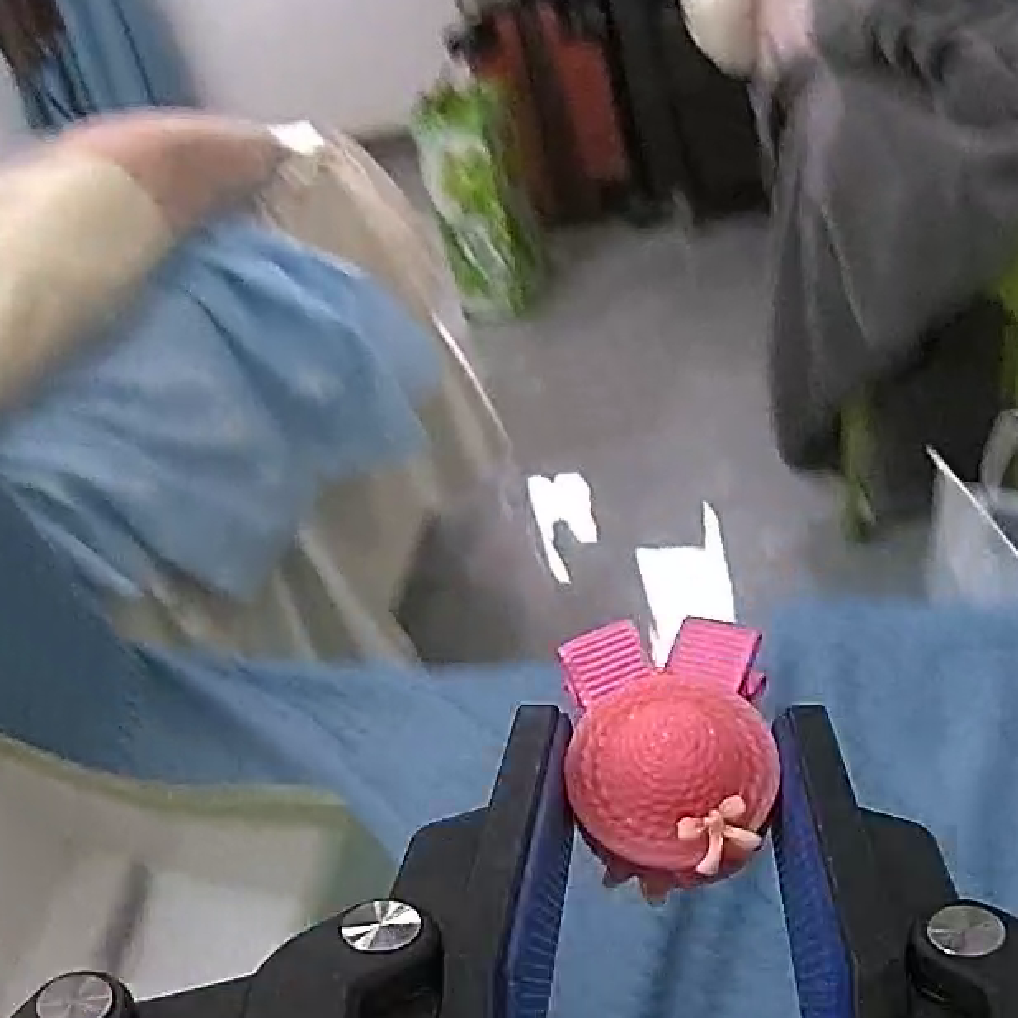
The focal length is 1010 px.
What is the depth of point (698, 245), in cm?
171.7
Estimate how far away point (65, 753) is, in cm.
46.9
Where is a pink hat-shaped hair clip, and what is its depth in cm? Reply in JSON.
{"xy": [670, 761], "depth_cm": 10.9}
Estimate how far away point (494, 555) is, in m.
1.212
